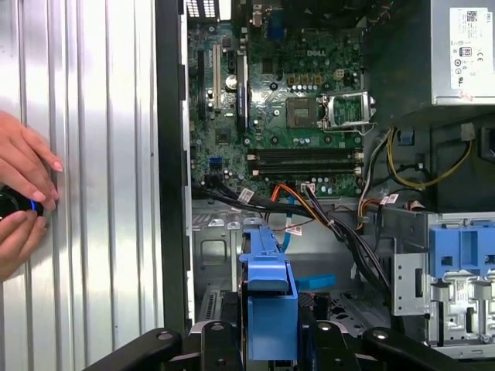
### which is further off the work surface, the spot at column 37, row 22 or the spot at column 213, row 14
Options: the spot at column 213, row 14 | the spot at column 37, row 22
the spot at column 213, row 14

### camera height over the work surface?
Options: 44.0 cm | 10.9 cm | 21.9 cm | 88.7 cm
44.0 cm

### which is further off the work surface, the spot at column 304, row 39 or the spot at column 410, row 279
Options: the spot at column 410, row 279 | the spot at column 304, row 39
the spot at column 410, row 279

